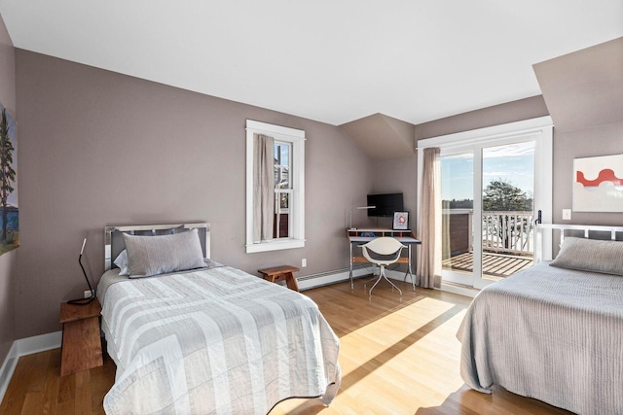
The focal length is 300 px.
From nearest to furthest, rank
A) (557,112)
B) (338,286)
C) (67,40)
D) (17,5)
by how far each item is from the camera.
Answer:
(17,5) < (67,40) < (557,112) < (338,286)

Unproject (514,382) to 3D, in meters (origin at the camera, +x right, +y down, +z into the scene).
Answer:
(1.33, 1.14, 1.97)

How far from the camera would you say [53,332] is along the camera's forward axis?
2.69 m

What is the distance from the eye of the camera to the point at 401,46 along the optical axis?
2506 mm

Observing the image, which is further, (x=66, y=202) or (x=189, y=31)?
(x=66, y=202)

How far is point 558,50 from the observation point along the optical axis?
8.49 ft

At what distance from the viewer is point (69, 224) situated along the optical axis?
9.01 ft

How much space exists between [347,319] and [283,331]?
1798mm

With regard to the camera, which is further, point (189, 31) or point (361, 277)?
point (361, 277)

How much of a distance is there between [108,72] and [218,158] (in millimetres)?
1330

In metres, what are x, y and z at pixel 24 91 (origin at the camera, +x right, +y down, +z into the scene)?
(-2.43, -0.98, 2.56)

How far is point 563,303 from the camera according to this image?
183 cm

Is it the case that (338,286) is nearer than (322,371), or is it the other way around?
(322,371)

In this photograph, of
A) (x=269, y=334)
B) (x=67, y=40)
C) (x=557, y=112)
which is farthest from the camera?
(x=557, y=112)

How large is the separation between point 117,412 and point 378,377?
171cm

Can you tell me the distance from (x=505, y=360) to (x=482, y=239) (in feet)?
8.36

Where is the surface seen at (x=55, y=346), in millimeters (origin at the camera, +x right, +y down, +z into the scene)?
(-2276, 1240, 2693)

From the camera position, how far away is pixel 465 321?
215cm

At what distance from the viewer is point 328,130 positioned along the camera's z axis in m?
4.86

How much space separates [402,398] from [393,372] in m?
0.31

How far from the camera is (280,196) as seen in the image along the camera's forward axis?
14.9ft

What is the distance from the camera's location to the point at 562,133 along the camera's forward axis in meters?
3.47

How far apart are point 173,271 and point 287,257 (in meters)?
1.87
